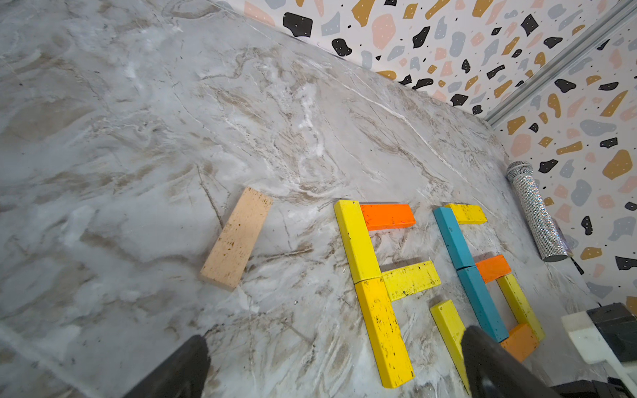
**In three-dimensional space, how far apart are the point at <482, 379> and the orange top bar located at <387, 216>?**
23.9 cm.

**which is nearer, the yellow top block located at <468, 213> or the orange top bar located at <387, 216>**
The orange top bar.

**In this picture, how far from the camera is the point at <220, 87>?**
30.7 cm.

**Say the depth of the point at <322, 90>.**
40.5 cm.

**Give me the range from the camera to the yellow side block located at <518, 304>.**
34.7 cm.

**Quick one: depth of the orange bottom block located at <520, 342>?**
30.9 cm.

